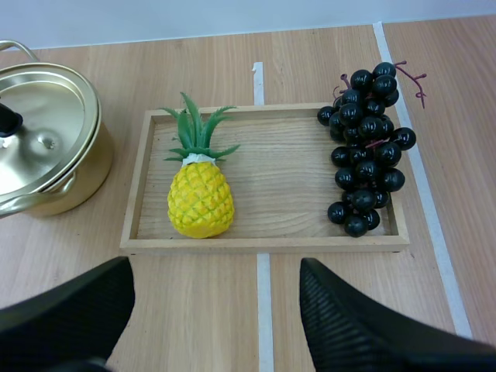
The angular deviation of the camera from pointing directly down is 26 deg.
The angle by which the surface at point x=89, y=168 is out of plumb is 16 deg.
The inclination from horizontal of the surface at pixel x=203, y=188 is 14 deg.
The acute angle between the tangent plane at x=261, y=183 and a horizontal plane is 0 deg.
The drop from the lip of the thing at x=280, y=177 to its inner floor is 0.6 inches.
